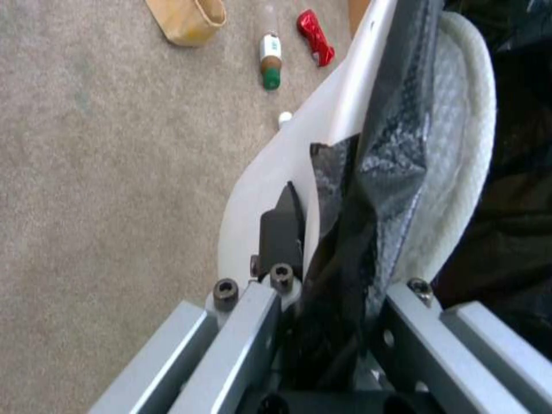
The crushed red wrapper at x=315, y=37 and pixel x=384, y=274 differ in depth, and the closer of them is pixel x=384, y=274.
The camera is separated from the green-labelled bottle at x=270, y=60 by 25.0 inches.
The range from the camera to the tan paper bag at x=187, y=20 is 19.9 inches.
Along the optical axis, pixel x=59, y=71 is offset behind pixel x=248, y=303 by 12.2 inches.
